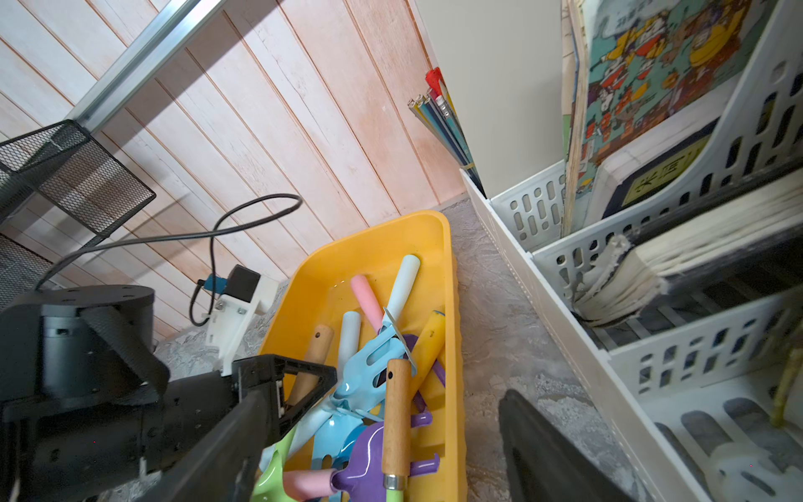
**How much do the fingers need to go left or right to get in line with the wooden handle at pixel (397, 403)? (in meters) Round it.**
Right 0.01 m

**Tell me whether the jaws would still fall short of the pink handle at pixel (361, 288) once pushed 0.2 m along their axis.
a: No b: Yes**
b

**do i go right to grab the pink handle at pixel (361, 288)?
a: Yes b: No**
b

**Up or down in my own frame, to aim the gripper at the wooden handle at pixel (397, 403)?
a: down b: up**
a

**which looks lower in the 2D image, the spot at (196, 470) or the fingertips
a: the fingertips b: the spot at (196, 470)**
b

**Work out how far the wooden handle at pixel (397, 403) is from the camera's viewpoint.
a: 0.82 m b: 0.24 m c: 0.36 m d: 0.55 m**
b

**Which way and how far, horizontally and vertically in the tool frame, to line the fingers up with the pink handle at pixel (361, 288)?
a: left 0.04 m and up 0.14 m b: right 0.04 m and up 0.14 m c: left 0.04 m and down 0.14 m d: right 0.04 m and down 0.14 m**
c

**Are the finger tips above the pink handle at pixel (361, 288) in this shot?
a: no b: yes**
a

